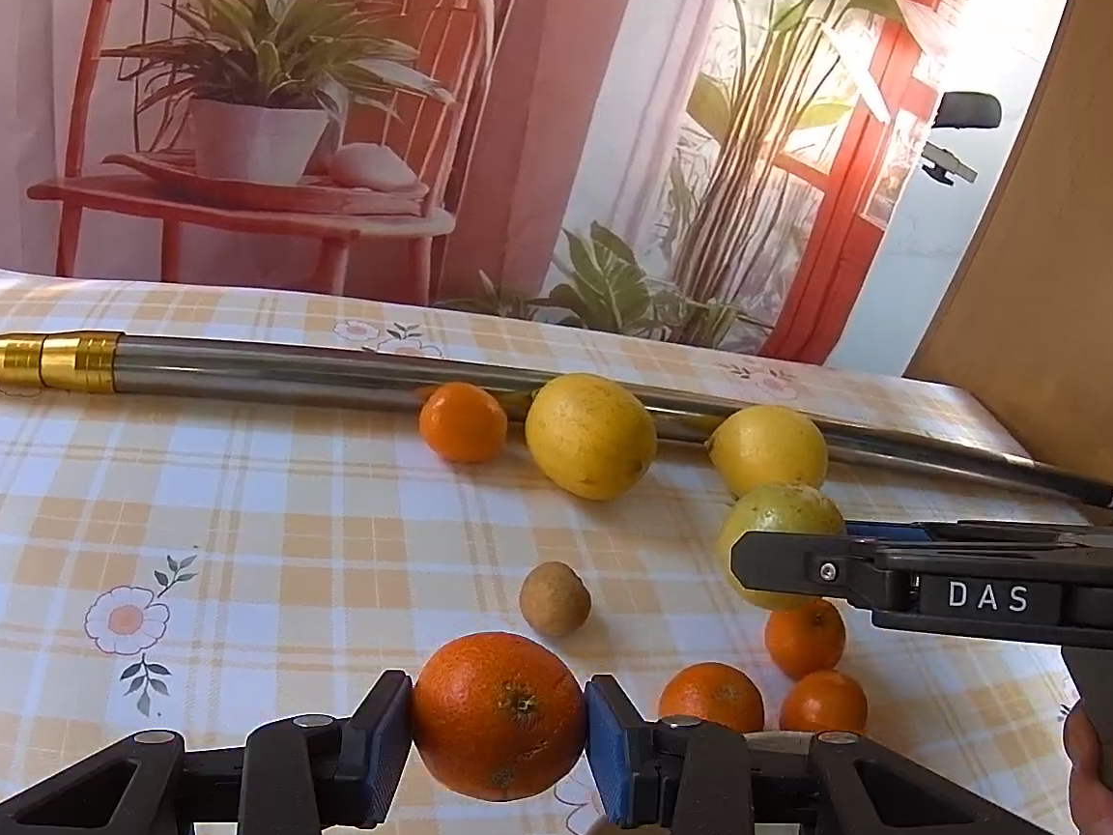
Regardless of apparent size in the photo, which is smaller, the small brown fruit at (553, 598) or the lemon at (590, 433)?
the small brown fruit
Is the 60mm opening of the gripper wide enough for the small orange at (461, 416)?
yes
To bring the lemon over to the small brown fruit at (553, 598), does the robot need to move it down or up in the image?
down
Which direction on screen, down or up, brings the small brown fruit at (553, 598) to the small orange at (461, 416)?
up
